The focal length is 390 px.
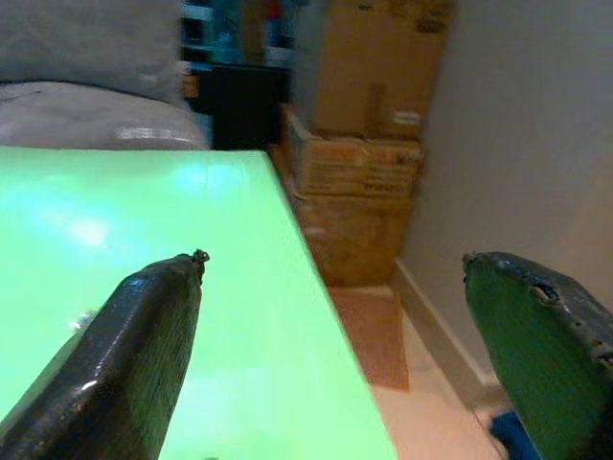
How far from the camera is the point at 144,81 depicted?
2.672 feet

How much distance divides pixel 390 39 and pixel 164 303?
3.128 ft

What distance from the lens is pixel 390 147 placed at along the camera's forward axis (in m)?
0.968

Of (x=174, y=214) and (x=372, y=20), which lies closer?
(x=174, y=214)

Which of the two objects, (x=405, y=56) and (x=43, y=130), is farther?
(x=405, y=56)

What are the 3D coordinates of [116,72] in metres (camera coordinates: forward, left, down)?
(0.790, 0.391, -0.314)

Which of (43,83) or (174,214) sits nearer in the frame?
(174,214)

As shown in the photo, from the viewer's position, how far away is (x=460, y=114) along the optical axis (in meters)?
0.865

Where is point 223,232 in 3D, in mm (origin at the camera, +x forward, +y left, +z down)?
(337, 72, 6)

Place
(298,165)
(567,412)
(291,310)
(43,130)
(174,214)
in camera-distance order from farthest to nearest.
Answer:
(298,165) → (43,130) → (174,214) → (291,310) → (567,412)

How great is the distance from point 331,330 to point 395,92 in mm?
827

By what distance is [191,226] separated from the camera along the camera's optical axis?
34.0cm

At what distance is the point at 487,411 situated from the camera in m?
0.848

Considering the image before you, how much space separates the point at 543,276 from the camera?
0.252 feet

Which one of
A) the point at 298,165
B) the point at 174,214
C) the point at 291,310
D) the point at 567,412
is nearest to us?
the point at 567,412

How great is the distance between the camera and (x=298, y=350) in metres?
0.229

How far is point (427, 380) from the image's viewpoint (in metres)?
0.894

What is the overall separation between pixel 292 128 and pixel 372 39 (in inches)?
12.08

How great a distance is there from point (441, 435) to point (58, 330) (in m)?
0.806

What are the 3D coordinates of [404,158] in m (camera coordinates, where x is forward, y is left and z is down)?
(0.980, -0.250, -0.169)

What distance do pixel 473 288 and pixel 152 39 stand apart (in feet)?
2.928

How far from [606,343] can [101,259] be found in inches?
11.59

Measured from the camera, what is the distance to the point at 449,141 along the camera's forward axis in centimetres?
90.0
